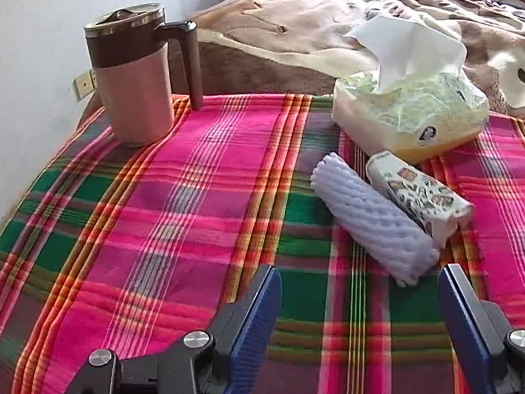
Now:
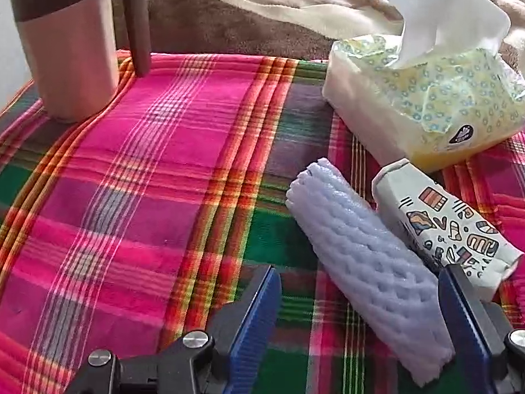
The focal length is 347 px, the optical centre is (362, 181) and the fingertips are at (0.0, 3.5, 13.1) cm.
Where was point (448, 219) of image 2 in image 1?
[418, 186]
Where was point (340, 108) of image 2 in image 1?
[344, 126]
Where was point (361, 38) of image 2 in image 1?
[356, 75]
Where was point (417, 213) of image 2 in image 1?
[395, 181]
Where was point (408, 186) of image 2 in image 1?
[390, 167]
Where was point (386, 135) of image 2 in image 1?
[375, 139]
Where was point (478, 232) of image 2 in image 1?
[439, 193]
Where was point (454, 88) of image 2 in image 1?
[421, 103]
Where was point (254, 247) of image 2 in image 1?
[290, 214]
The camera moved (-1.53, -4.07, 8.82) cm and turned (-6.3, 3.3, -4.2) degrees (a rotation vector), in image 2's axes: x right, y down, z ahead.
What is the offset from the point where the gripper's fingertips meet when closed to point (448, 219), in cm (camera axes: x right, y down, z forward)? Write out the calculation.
In image 1: (418, 186)
Lens distortion: small
With the camera's turn undone = (418, 186) rotated by (6.3, -3.3, 4.2) degrees = (399, 151)
Parallax in y = 151 - 219 = -68 px
Pixels from centre = 151 - 181 = -30 px
Depth = (focal length × move down - pixels from centre × move ahead) / parallax = (347 × (-4.07) - (-30) × 8.82) / (-68) = (-1412.29 - (-264.6)) / (-68) = -1147.69 / (-68) = 16.9 cm
Right of the camera = (x - centre x) × depth / focal length = (448 - 362) × 16.9 / 347 = 4.2 cm
Down from the camera = (y - centre y) × depth / focal length = (219 - 181) × 16.9 / 347 = 1.9 cm
From the fingertips = (right, down, depth) - fingertips = (4.2, 1.9, 16.9) - (0.0, 3.5, 13.1) = (4.2, -1.6, 3.8) cm
Would closing now pinch that exact spot? no
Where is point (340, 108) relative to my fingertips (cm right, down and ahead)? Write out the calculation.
In image 1: (344, 126)
Lens distortion: small
With the camera's turn undone = (344, 126) rotated by (6.3, -3.3, 4.2) degrees = (329, 84)
Parallax in y = 84 - 108 = -24 px
Pixels from centre = 84 - 181 = -97 px
Depth = (focal length × move down - pixels from centre × move ahead) / parallax = (347 × (-4.07) - (-97) × 8.82) / (-24) = (-1412.29 - (-855.54)) / (-24) = -556.75 / (-24) = 23.2 cm
Right of the camera = (x - centre x) × depth / focal length = (340 - 362) × 23.2 / 347 = -1.5 cm
Down from the camera = (y - centre y) × depth / focal length = (108 - 181) × 23.2 / 347 = -4.9 cm
From the fingertips = (right, down, depth) - fingertips = (-1.5, -4.9, 23.2) - (0.0, 3.5, 13.1) = (-1.5, -8.4, 10.1) cm
Would closing now pinch that exact spot? no
